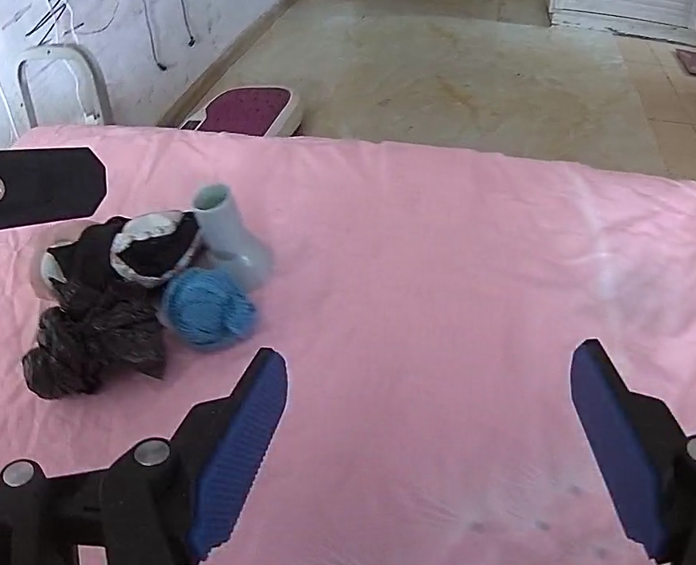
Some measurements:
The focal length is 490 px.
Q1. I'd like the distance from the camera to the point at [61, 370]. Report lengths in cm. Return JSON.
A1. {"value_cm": 18.7}

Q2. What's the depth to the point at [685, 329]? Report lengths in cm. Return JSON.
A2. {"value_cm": 17.3}

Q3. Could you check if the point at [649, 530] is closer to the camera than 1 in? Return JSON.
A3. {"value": false}

